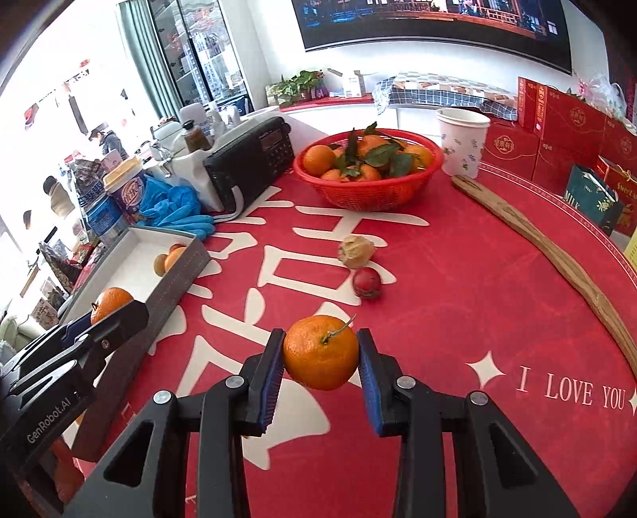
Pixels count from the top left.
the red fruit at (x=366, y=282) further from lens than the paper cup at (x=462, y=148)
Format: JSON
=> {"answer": false}
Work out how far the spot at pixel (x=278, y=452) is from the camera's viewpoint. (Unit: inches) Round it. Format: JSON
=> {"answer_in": 5}
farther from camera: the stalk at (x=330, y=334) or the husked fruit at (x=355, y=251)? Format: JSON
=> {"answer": "husked fruit"}
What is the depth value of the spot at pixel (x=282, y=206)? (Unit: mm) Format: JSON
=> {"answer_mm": 300}
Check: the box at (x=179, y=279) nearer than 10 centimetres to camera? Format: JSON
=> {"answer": false}
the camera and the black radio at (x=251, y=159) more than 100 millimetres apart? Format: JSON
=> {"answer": true}
